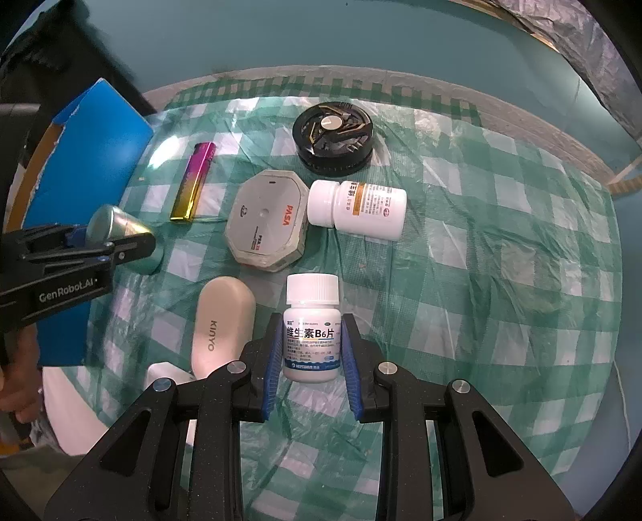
The estimated width of the white vitamin bottle at pixel (364, 209) is 1.2 inches.
The span of the white pill bottle at pixel (313, 319) from edge to edge is 1.0 inches.
Measured end to end, the white vitamin bottle at pixel (364, 209) is approximately 2.2 inches.
The camera sees the white vitamin bottle at pixel (364, 209) at a depth of 5.2 inches.
